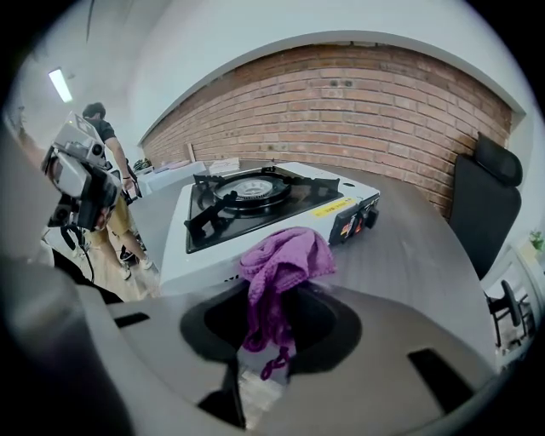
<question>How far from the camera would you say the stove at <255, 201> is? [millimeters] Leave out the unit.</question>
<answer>161</answer>
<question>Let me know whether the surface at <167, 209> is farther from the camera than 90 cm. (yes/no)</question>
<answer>No.</answer>
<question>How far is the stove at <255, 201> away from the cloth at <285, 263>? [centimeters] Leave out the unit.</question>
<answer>9.4</answer>
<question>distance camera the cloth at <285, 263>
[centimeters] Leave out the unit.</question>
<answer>8.7</answer>
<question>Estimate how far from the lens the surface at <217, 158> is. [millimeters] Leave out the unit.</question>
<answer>1105</answer>
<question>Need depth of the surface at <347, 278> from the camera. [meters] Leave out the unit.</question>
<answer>0.152</answer>
